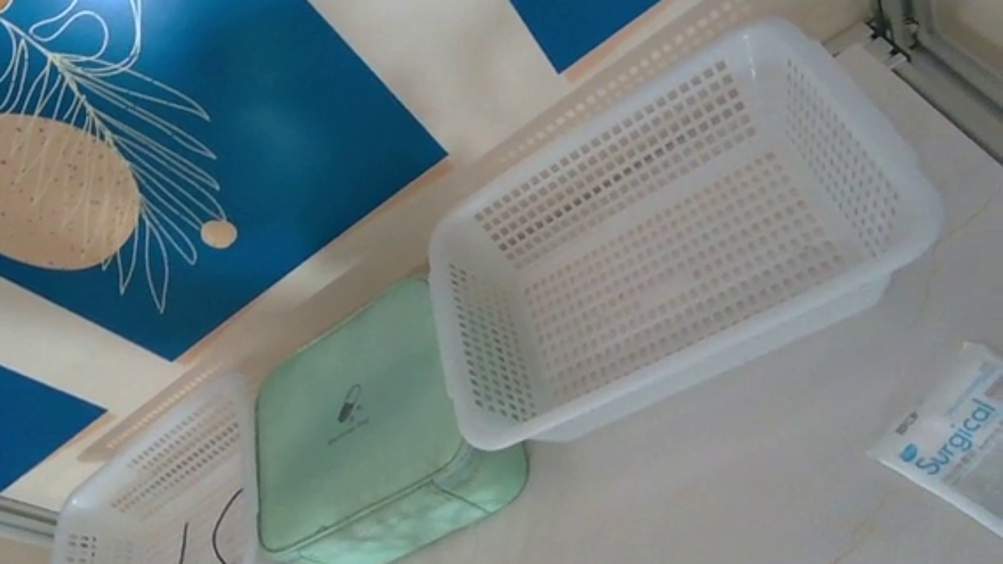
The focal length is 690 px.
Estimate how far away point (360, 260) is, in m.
0.754
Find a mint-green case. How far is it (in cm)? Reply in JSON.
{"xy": [368, 471], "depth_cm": 60.3}
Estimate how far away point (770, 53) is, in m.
0.535
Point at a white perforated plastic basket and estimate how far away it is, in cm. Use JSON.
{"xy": [743, 204], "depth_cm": 58.7}
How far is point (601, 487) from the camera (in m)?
0.563
